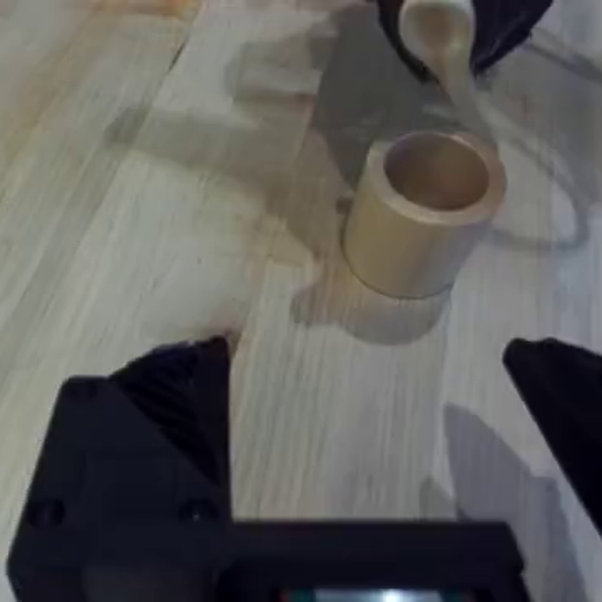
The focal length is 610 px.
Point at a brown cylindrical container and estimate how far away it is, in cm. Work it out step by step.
Pixel: (433, 178)
Edge pixels: (398, 296), (449, 133)
Span in the image = √((449 - 398)² + (296 - 133)²) = 171 px
Real span ≈ 7.6 cm
Depth = focal length × real span / span in the image = 610 × 7.6 / 171 = 27.1 cm
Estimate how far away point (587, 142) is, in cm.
34.7
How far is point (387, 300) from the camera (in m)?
0.291
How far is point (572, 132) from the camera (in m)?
0.350
